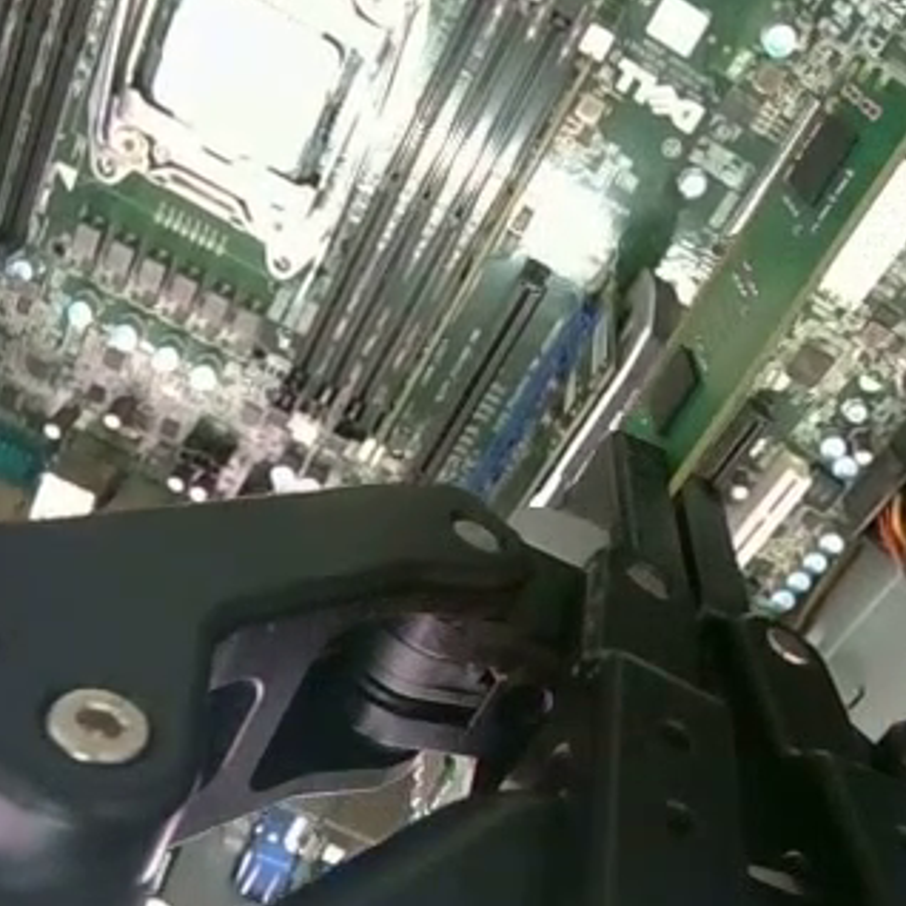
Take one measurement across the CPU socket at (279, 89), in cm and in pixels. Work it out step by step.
True size ≈ 7.7 cm
Endpoints: (109, 40), (385, 121)
Size in pixels = sqrt((385 - 109)^2 + (121 - 40)^2) = 288 px
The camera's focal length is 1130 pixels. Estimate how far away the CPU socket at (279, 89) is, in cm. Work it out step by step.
Distance = focal length * true size / size in pixels = 1130 * 7.7 / 288 = 30.2 cm
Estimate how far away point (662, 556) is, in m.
0.135
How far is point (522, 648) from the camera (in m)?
0.117
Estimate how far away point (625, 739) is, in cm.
8.8
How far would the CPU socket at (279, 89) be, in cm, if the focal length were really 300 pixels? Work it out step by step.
Distance = focal length * true size / size in pixels = 300 * 7.7 / 288 = 8.0 cm
